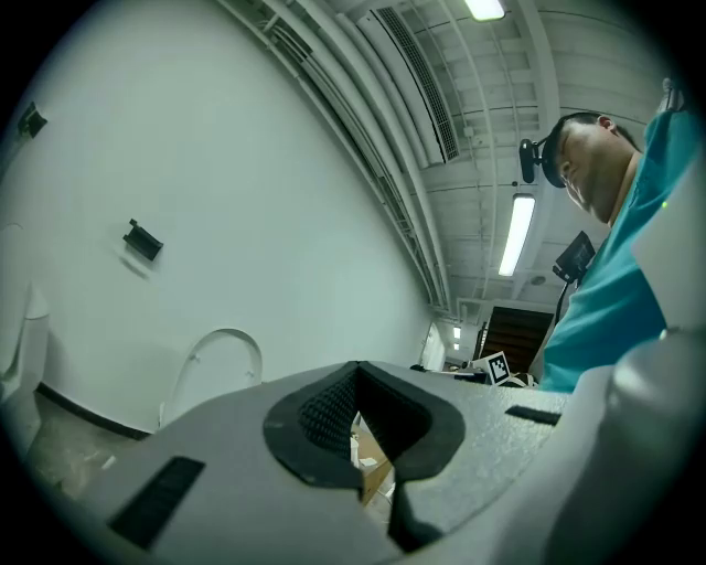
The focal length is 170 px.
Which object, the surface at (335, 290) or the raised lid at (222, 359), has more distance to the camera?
surface at (335, 290)
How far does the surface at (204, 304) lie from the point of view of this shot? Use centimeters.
66.5
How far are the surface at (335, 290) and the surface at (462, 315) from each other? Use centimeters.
356.9
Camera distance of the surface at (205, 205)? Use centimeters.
61.9
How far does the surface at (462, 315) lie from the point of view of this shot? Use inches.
139.2
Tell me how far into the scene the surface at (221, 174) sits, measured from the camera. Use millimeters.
641
